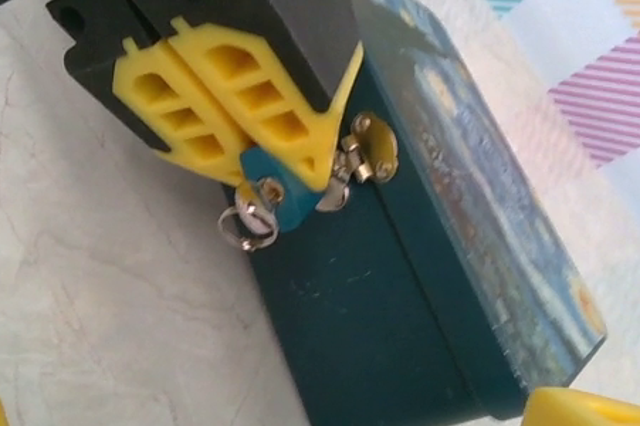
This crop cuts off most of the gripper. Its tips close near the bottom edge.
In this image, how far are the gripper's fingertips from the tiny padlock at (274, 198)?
7.3 cm
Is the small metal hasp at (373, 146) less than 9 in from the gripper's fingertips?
yes
